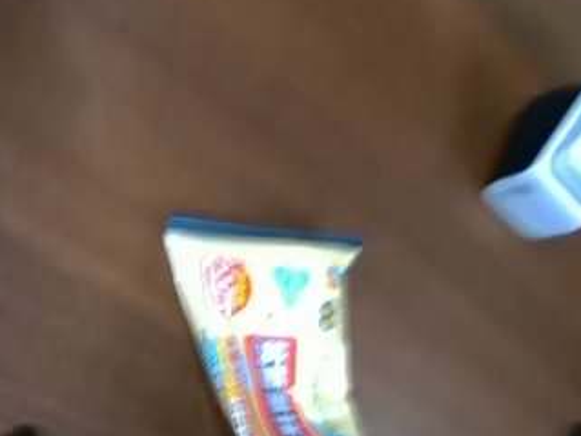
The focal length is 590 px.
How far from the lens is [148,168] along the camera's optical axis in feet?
1.183

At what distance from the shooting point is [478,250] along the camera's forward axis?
0.505 meters

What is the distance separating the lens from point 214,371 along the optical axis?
13.64 inches

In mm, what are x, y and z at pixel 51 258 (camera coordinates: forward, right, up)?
(329, -132, -22)

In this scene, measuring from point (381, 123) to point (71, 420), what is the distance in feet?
0.973

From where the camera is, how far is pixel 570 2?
504mm

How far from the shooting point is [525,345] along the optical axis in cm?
53.2

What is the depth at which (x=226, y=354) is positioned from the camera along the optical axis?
1.134 ft

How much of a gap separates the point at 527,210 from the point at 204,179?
29.1 centimetres

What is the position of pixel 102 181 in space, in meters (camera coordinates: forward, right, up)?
(0.346, -0.108, 0.021)

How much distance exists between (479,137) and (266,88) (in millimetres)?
210

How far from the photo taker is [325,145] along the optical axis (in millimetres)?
429

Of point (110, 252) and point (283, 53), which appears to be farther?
point (283, 53)

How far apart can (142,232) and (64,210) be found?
4.6cm

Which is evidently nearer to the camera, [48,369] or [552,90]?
[48,369]

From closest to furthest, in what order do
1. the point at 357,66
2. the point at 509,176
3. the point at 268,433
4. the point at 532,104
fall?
1. the point at 268,433
2. the point at 357,66
3. the point at 509,176
4. the point at 532,104

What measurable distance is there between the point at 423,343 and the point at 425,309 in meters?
0.028

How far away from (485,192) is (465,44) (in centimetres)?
12.8

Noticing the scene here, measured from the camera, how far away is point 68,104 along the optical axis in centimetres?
33.9

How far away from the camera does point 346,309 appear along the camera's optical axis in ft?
1.411

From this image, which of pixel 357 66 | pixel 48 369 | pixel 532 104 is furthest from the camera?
pixel 532 104

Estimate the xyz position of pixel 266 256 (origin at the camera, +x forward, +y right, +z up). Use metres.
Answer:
(0.367, -0.014, -0.024)

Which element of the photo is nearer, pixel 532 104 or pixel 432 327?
pixel 432 327
